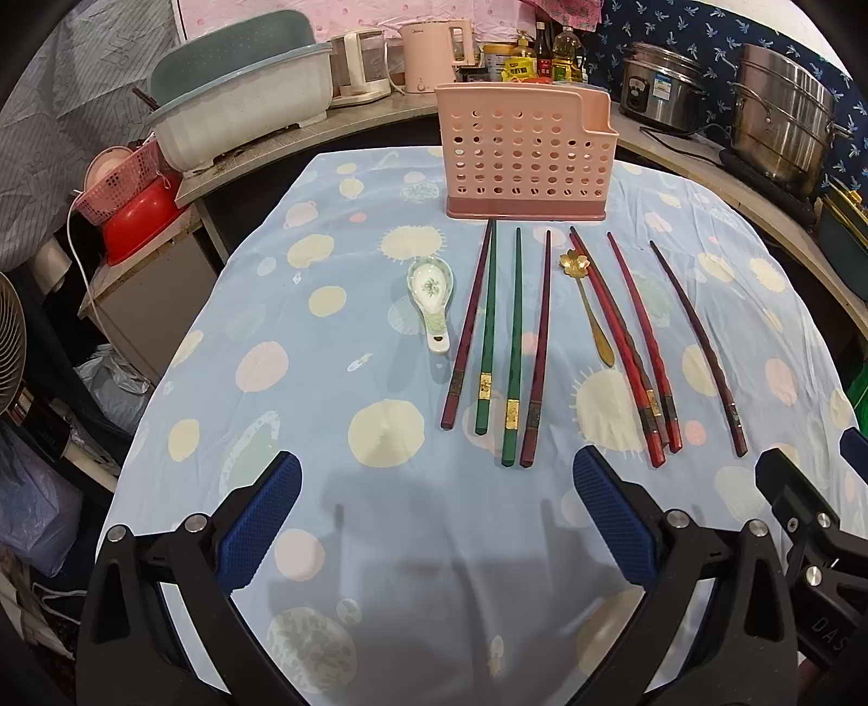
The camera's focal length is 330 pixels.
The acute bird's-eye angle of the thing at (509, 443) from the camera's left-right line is 79 degrees.
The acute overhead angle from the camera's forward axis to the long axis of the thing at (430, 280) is 5 degrees.
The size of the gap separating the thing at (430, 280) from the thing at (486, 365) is 1.0 inches.
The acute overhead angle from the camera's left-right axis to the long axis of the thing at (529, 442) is 74 degrees.
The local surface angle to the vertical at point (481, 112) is 5 degrees.
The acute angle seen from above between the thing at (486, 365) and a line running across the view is 81 degrees.
